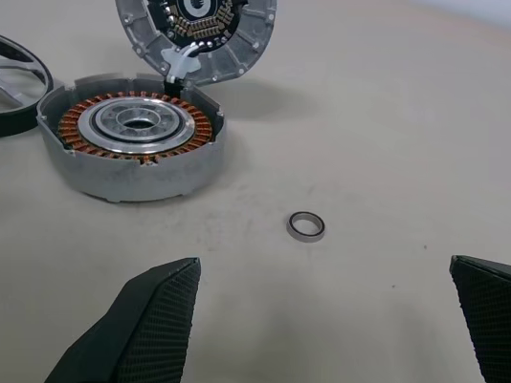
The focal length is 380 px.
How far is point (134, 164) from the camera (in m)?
0.17
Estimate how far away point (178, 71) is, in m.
0.23
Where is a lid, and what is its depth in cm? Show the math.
Position in the image: (195, 41)
Edges: (131, 42), (268, 42)
Size in the image = 268 - 131 = 137 px
True size ~ 8.4 cm
Distance = focal length * true size / size in the image = 380 * 8.4 / 137 = 23.3 cm
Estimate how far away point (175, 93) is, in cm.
24.1
